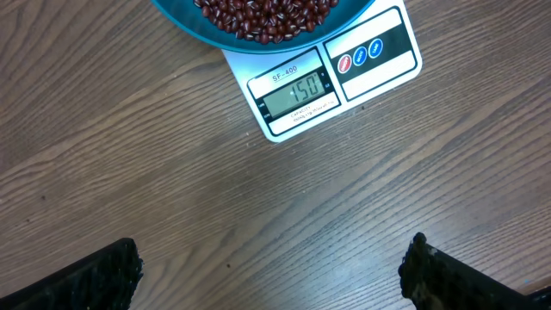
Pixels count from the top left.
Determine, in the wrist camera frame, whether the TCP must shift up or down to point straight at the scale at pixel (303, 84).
up
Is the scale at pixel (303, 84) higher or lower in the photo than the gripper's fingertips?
higher
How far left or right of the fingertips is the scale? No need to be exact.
24 mm right
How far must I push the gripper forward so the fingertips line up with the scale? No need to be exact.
181 mm
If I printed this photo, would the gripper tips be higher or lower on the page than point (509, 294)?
higher
